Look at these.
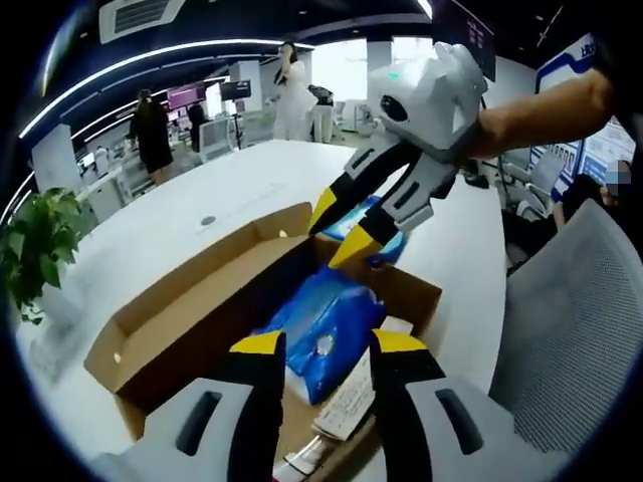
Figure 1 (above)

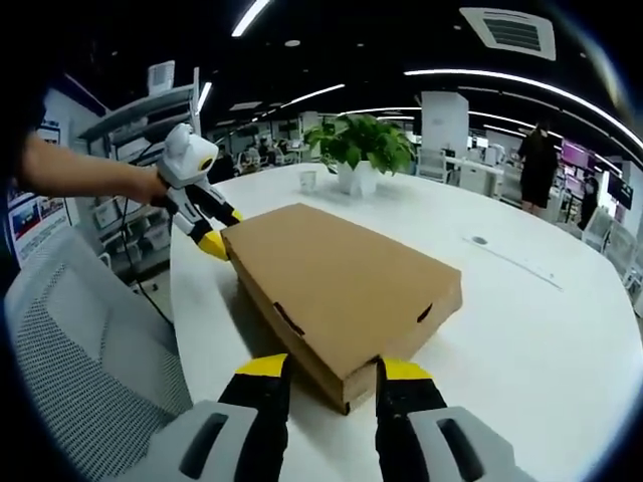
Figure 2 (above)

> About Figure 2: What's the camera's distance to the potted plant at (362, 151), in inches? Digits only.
23.3
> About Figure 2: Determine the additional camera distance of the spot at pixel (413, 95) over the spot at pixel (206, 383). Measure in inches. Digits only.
157.6
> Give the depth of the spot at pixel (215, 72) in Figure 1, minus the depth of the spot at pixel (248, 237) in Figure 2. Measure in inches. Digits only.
166.3
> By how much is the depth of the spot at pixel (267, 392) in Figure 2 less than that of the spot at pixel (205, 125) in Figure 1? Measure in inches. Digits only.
72.3
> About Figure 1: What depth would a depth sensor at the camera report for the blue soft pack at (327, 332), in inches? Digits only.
7.0
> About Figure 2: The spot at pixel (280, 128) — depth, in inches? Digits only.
214.1
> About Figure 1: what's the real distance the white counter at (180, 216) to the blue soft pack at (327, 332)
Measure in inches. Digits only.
20.5
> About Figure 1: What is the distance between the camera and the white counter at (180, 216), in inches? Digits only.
18.6
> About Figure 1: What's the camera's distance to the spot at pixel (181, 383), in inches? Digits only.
5.2
